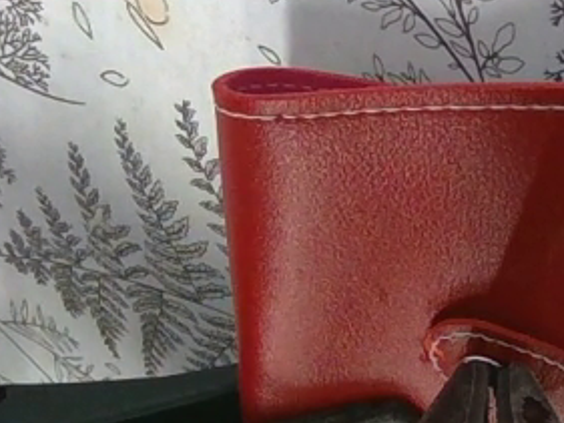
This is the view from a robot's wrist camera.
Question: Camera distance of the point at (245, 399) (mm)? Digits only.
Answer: 167

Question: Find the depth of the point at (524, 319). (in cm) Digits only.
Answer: 13.9

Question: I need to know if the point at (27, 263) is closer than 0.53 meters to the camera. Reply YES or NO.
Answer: YES

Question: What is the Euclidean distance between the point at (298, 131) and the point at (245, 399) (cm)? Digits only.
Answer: 5.8

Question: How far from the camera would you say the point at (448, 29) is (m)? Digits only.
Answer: 0.138

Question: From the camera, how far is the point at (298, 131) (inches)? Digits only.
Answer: 5.3

